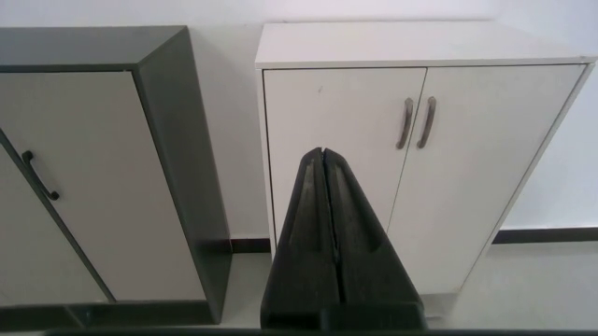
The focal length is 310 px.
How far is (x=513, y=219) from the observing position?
3.572 feet

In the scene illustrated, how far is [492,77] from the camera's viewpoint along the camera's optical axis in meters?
0.462

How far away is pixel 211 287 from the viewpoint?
2.658 ft

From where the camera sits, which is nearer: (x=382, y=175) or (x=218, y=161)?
(x=382, y=175)

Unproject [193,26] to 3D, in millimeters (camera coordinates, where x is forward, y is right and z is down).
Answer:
(655, -213, -306)

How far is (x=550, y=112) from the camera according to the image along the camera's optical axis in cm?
49.7

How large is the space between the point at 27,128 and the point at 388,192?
617 mm

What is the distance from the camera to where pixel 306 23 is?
65.0cm

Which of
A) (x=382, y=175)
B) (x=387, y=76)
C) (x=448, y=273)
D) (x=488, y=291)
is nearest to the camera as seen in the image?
(x=387, y=76)

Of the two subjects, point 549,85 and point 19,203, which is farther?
point 19,203

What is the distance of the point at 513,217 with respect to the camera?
1.075 m

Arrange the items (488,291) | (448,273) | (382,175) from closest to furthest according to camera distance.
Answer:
(382,175) → (448,273) → (488,291)

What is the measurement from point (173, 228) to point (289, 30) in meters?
0.452

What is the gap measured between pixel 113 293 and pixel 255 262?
16.52 inches

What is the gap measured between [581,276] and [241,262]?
3.644 feet

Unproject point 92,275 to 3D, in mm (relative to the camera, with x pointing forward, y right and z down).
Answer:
(732, -475, 242)

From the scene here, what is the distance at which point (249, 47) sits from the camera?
68.4 centimetres

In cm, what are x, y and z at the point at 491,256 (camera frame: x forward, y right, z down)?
(105.1, 66.5, 28.4)

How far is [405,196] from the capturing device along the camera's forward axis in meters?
0.601

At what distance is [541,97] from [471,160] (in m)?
0.137

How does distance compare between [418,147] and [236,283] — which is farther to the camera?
[236,283]

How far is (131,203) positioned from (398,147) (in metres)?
0.496

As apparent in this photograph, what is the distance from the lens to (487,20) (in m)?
0.680
